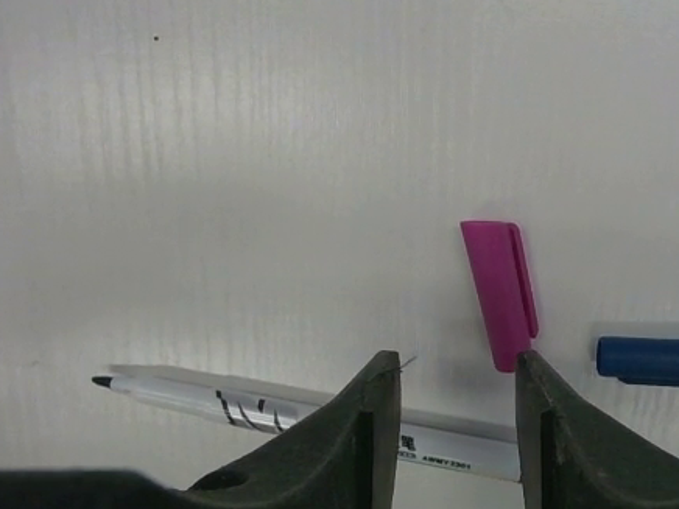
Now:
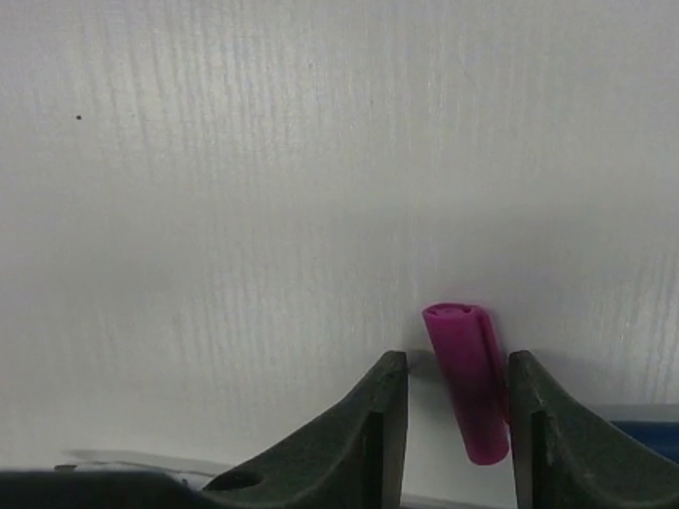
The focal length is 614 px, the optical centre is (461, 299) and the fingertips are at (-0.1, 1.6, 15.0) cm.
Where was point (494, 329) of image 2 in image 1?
[520, 244]
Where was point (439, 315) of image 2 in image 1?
[474, 222]
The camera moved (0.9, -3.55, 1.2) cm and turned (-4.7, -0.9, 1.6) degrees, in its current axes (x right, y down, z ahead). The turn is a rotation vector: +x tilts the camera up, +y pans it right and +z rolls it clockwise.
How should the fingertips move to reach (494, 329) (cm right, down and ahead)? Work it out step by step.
Same point in image 1: (520, 244)
Lens distortion: small
With the camera's turn undone = (520, 244) rotated by (4.7, 0.9, -1.6) degrees = (528, 191)
Parallax in y = 191 - 329 = -138 px
Pixels from centre = 191 - 299 = -108 px
Depth = (focal length * move down - pixels from centre * move ahead) / parallax = (614 * (-3.55) - (-108) * 1.2) / (-138) = (-2179.7 - (-129.6)) / (-138) = -2050.1 / (-138) = 14.9 cm
Right of the camera = (x - centre x) * depth / focal length = (494 - 461) * 14.9 / 614 = 0.8 cm
Down from the camera = (y - centre y) * depth / focal length = (329 - 299) * 14.9 / 614 = 0.7 cm
Offset = (right, down, depth) - fingertips = (0.8, 0.7, 14.9) - (-0.1, 1.6, 15.0) = (0.9, -0.9, -0.1) cm
Between the fingers? maybe
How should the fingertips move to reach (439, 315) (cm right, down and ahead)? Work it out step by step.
Same point in image 1: (474, 222)
Lens distortion: small
With the camera's turn undone = (474, 222) rotated by (4.7, 0.9, -1.6) degrees = (481, 170)
Parallax in y = 170 - 315 = -145 px
Pixels from centre = 170 - 299 = -129 px
Depth = (focal length * move down - pixels from centre * move ahead) / parallax = (614 * (-3.55) - (-129) * 1.2) / (-145) = (-2179.7 - (-154.8)) / (-145) = -2024.9 / (-145) = 14.0 cm
Right of the camera = (x - centre x) * depth / focal length = (439 - 461) * 14.0 / 614 = -0.5 cm
Down from the camera = (y - centre y) * depth / focal length = (315 - 299) * 14.0 / 614 = 0.4 cm
Offset = (right, down, depth) - fingertips = (-0.5, 0.4, 14.0) - (-0.1, 1.6, 15.0) = (-0.4, -1.2, -1.0) cm
Between the fingers? maybe
